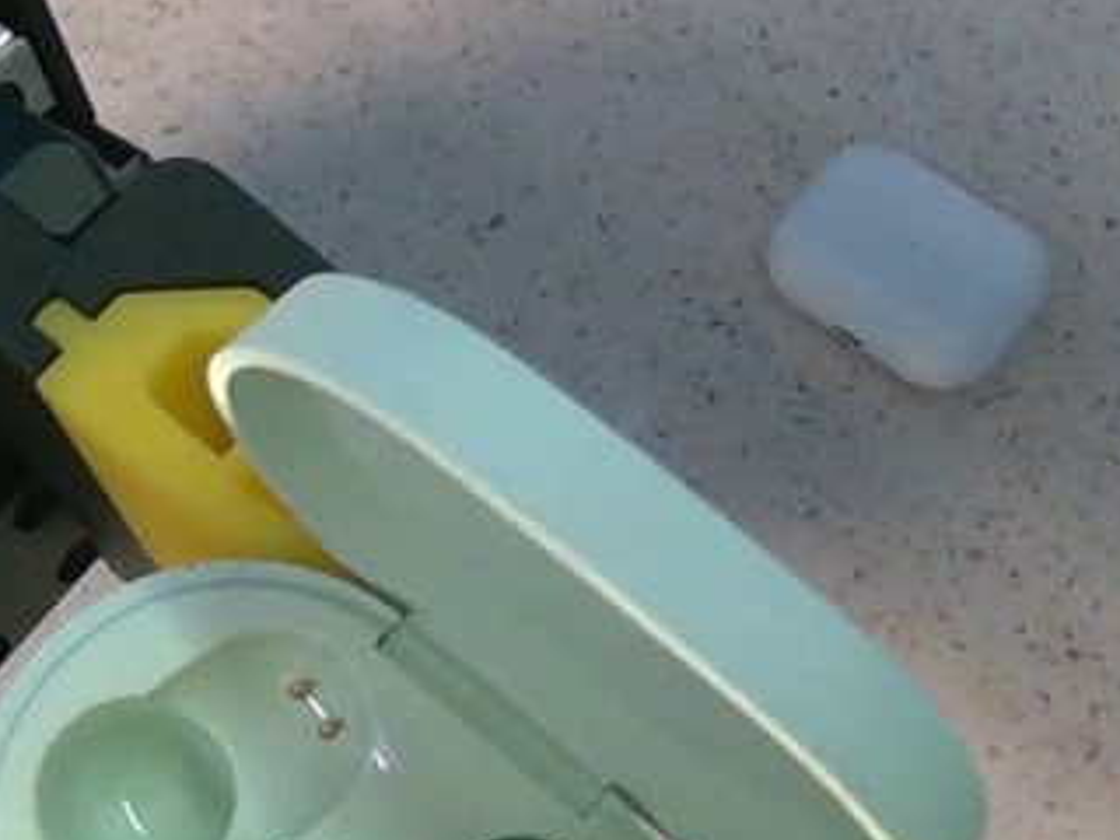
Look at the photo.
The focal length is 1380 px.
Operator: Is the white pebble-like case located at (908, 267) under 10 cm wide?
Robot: Yes
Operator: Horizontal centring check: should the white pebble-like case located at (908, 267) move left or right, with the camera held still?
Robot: left
